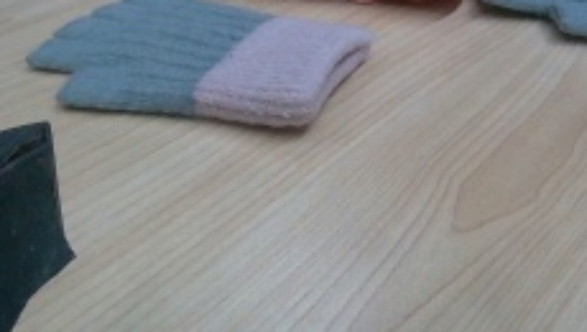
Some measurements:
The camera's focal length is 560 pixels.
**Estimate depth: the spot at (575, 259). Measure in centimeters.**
Depth: 17.0 cm.

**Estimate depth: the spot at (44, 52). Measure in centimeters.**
Depth: 27.1 cm.

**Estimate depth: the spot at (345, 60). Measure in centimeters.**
Depth: 24.9 cm.

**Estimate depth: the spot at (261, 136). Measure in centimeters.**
Depth: 22.2 cm.

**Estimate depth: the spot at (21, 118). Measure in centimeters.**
Depth: 23.6 cm.

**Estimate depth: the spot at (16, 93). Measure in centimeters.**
Depth: 25.4 cm.

